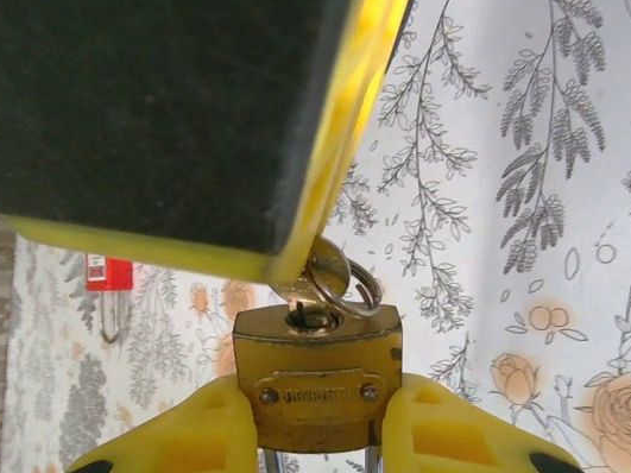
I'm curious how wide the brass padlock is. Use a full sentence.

From the image, the width of the brass padlock is estimated at 28 mm.

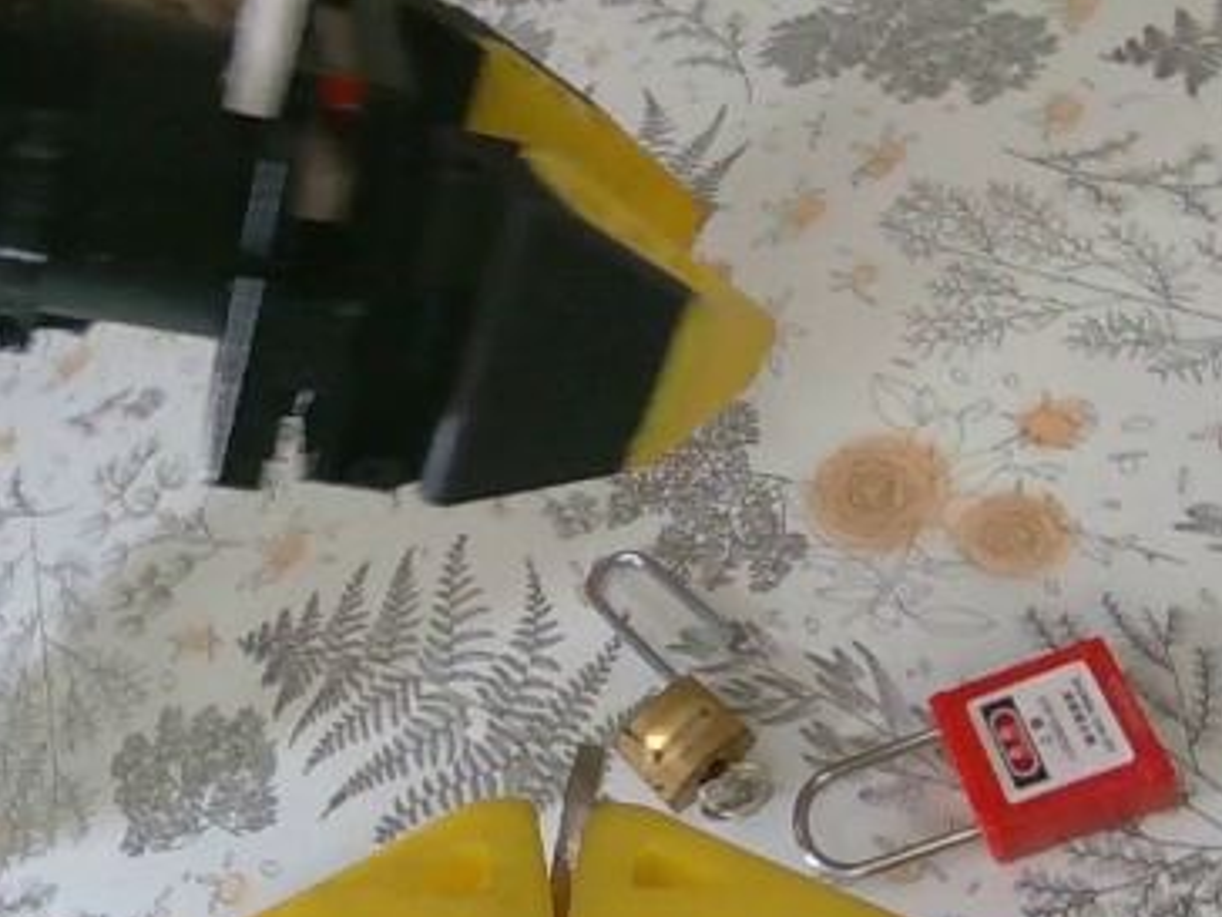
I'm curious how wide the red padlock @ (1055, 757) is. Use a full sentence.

From the image, the width of the red padlock @ (1055, 757) is estimated at 41 mm.

